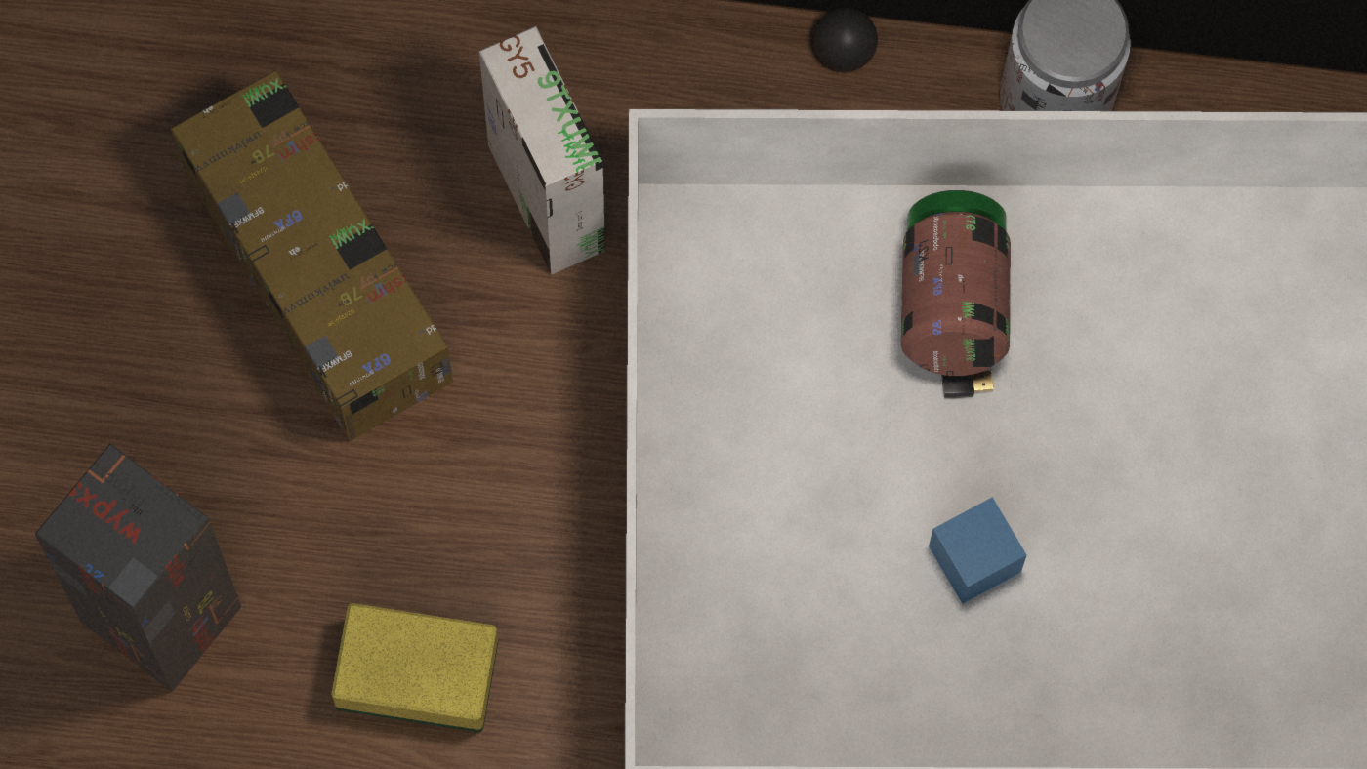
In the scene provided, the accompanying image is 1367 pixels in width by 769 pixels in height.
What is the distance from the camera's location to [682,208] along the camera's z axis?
2642 mm

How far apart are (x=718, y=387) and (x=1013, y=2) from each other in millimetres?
400

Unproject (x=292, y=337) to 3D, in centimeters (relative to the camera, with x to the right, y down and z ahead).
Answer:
(-23.4, -2.8, 257.5)

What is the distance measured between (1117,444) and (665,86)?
0.359m

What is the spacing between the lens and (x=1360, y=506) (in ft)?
8.499

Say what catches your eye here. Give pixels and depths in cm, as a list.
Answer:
- box (140,567): 236.3 cm

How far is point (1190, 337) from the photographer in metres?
2.621

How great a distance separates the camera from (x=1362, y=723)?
255.2 centimetres

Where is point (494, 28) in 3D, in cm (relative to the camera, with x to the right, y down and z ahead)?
(-11.8, -22.2, 267.9)

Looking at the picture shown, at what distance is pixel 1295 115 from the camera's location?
99.95 inches

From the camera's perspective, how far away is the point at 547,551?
2.581m

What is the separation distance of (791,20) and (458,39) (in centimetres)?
20.8

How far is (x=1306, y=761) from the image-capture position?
100.18 inches

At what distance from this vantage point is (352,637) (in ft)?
8.291

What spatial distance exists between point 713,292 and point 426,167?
7.67 inches
